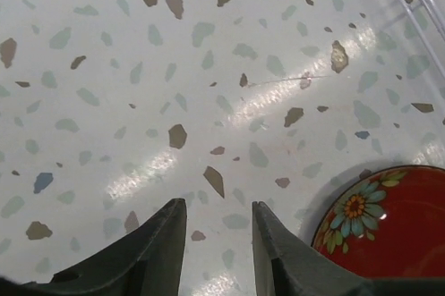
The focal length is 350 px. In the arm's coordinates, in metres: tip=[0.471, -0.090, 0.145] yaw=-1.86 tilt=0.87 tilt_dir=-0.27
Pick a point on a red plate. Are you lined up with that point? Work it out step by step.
Red plate: pixel (415, 224)
Going straight down, the gripper lands at: (228, 185)
Gap right in the image ≈ 0.147 m
Gap up in the image ≈ -0.029 m
Image right, in the arm's axes = (cos(yaw), sin(yaw)) = (cos(-1.86), sin(-1.86)) = (-0.285, -0.958)
Image up, in the arm's axes = (-sin(yaw), cos(yaw)) = (0.958, -0.285)
Move = gap right × image right + gap up × image up = 0.147 × (-0.285, -0.958) + (-0.029) × (0.958, -0.285) = (-0.070, -0.133) m
Target = tip + move = (0.471, -0.090) + (-0.070, -0.133) = (0.401, -0.223) m
Length of the move = √((-0.070)² + (-0.133)²) = 0.150 m
Lined up (within 0.02 m)? 0.150 ≥ 0.02, so no
